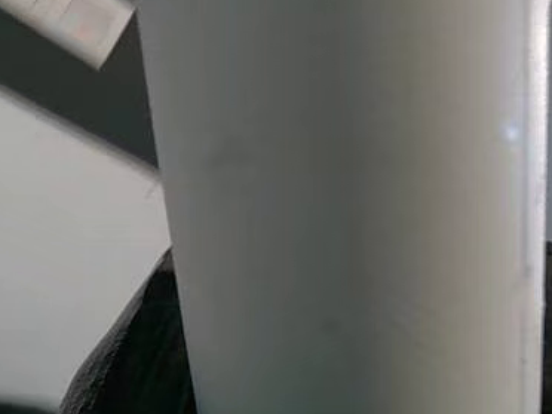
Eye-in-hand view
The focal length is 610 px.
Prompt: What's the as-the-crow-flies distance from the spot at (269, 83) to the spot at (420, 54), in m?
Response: Approx. 0.016 m

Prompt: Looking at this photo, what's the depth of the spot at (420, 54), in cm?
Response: Approx. 6.1 cm

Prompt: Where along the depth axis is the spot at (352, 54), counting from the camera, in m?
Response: Approx. 0.061 m

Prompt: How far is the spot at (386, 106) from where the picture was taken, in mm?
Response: Approx. 62 mm

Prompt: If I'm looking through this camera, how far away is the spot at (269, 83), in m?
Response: Approx. 0.064 m

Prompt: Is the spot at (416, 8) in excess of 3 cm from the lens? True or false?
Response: True

